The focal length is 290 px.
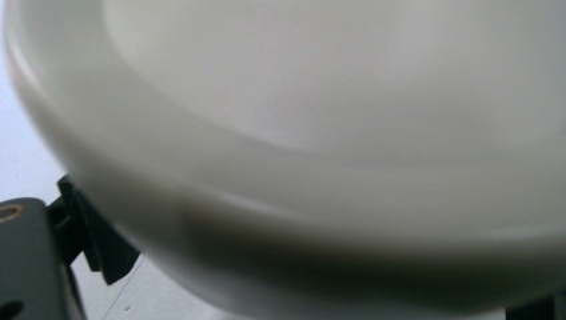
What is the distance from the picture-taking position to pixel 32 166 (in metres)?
0.196

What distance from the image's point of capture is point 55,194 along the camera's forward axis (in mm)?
186

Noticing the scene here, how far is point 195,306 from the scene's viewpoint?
15.6cm

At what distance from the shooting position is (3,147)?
202 mm

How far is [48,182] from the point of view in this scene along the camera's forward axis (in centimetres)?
19.0

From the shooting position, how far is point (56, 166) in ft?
0.646

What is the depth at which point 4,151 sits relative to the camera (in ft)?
0.657
